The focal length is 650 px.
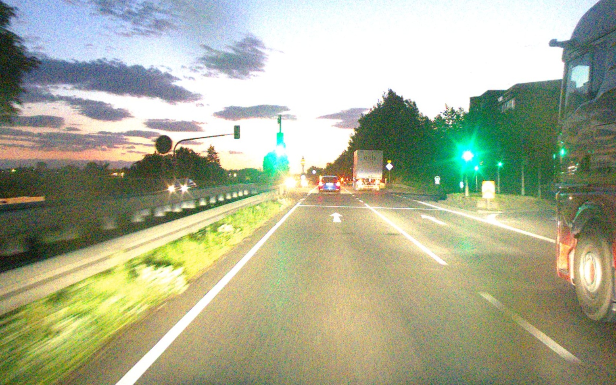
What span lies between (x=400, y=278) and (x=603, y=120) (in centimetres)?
392

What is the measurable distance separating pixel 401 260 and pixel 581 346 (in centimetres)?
594

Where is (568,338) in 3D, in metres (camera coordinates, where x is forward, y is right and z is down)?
(6.22, 2.51, 1.35)

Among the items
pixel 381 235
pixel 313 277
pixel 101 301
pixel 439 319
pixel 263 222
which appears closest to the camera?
pixel 101 301

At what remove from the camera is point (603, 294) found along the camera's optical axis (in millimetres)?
7005

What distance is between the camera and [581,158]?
306 inches

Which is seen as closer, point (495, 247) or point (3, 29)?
point (495, 247)

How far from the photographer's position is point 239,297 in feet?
26.6

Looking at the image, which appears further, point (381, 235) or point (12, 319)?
point (381, 235)

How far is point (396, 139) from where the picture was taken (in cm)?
7445

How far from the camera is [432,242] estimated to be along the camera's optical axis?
15164mm

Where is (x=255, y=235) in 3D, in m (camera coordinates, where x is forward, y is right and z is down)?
(16.09, -1.28, 1.00)

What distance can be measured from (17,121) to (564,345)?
99.0 feet

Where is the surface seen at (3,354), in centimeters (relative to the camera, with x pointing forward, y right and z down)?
(447, -202, 102)

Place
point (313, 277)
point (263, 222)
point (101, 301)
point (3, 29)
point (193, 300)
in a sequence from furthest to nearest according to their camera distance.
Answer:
point (3, 29), point (263, 222), point (313, 277), point (193, 300), point (101, 301)

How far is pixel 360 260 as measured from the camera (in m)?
11.7

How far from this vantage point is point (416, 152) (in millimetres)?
72631

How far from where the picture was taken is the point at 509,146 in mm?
76801

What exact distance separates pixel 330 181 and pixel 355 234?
32.0 m

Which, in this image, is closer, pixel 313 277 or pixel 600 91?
pixel 600 91

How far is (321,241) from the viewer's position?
14867 millimetres

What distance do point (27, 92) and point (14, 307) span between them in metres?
27.0

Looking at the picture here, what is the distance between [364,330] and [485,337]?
1188mm
